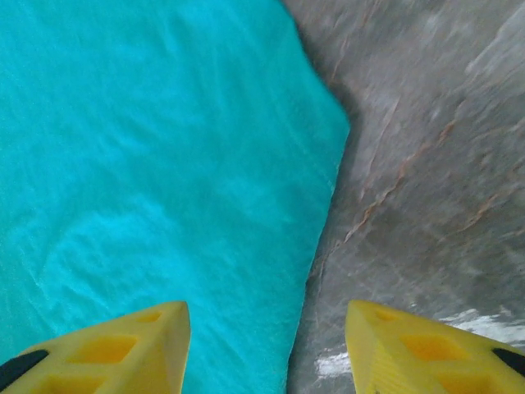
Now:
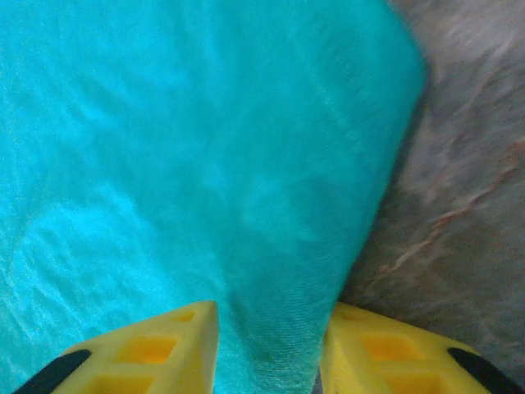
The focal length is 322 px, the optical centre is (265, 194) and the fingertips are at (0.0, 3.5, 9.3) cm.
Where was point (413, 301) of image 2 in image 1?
[357, 262]
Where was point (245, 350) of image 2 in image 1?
[250, 304]
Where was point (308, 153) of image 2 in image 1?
[286, 170]
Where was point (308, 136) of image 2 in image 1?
[285, 159]
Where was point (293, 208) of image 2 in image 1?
[279, 204]
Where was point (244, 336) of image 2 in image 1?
[249, 294]
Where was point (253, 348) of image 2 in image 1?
[256, 300]
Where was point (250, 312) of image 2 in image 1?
[253, 276]
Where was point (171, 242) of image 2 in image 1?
[192, 235]
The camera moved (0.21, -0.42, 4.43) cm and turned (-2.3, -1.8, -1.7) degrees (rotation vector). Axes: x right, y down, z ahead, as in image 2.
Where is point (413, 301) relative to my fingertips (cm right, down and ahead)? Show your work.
Match in image 1: (357, 262)
Lens distortion: small
With the camera's turn undone = (357, 262) rotated by (2.3, 1.8, 1.7) degrees = (365, 252)
Parallax in y = 252 - 301 = -49 px
Pixels from centre = 252 - 194 = 58 px
Depth = (focal length × move down - pixels from centre × move ahead) / parallax = (322 × (-0.42) - 58 × 4.43) / (-49) = (-135.24 - 256.94) / (-49) = -392.18 / (-49) = 8.0 cm
Right of the camera = (x - centre x) × depth / focal length = (413 - 265) × 8.0 / 322 = 3.7 cm
Down from the camera = (y - centre y) × depth / focal length = (301 - 194) × 8.0 / 322 = 2.7 cm
From the fingertips = (right, down, depth) - fingertips = (3.7, 2.7, 8.0) - (0.0, 3.5, 9.3) = (3.7, -0.8, -1.3) cm
Between the fingers? maybe
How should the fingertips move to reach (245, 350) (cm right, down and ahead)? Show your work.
Match in image 1: (250, 304)
Lens distortion: small
With the camera's turn undone = (250, 304) rotated by (2.3, 1.8, 1.7) degrees = (257, 289)
Parallax in y = 289 - 350 = -61 px
Pixels from centre = 289 - 194 = 95 px
Depth = (focal length × move down - pixels from centre × move ahead) / parallax = (322 × (-0.42) - 95 × 4.43) / (-61) = (-135.24 - 420.85) / (-61) = -556.09 / (-61) = 9.1 cm
Right of the camera = (x - centre x) × depth / focal length = (245 - 265) × 9.1 / 322 = -0.6 cm
Down from the camera = (y - centre y) × depth / focal length = (350 - 194) × 9.1 / 322 = 4.4 cm
From the fingertips = (right, down, depth) - fingertips = (-0.6, 4.4, 9.1) - (0.0, 3.5, 9.3) = (-0.6, 0.9, -0.2) cm
Between the fingers? yes
